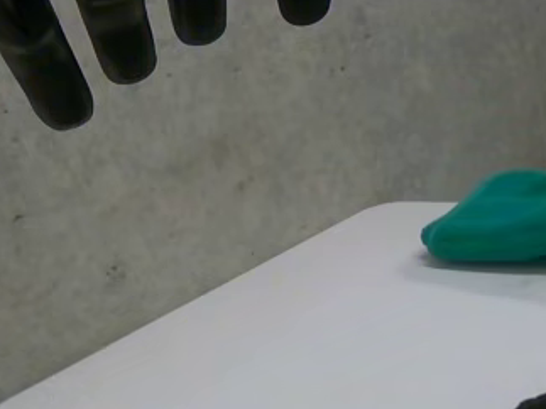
### Pixel (291, 203) is how far from the camera? Round it.
36 inches

### the camera and pixel (222, 168) less than 50 inches apart? Reply YES or NO.
YES

### What's the depth of pixel (249, 364) in this frame? Round it.
23 inches

### Tell me how far into the scene pixel (158, 142) sits, measured from the camera. Round it.
31 inches

### Is pixel (409, 213) more distant from the camera than 20 inches? Reply YES or NO.
YES

### If I'm looking through this camera, how far away is pixel (229, 311)? Round it.
29 inches

### What's the depth to pixel (364, 107)? Round it.
40 inches

